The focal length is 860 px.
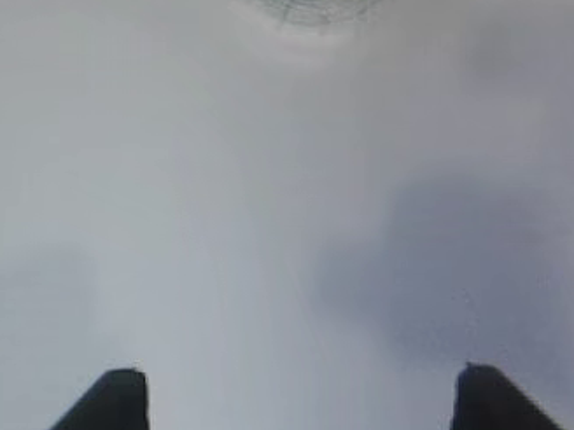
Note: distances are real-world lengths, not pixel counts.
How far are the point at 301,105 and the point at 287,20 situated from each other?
0.115 ft

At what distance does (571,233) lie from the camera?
30.5 cm

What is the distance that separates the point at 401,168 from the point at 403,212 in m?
0.017

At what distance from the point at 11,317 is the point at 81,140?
0.068 m

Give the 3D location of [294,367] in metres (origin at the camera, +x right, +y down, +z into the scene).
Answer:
(0.003, 0.052, 0.291)

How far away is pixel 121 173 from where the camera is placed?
0.311 m

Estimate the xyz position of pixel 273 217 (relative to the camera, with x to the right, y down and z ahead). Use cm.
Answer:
(-0.5, 0.1, 30.6)

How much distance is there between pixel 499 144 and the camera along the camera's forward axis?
315mm

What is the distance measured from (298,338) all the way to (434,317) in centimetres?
4.7

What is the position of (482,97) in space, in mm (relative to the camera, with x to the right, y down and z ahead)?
(72, -44, 320)

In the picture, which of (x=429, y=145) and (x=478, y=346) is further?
(x=429, y=145)

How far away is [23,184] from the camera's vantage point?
310mm

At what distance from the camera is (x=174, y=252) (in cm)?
30.2

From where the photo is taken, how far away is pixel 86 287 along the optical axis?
0.980ft

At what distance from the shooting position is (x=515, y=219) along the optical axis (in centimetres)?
30.6

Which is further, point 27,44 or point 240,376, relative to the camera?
point 27,44

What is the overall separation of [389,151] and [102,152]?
4.12 inches

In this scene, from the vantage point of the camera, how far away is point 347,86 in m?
0.321

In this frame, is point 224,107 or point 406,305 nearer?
point 406,305

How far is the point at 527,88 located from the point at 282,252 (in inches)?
4.37

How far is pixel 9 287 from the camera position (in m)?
0.299
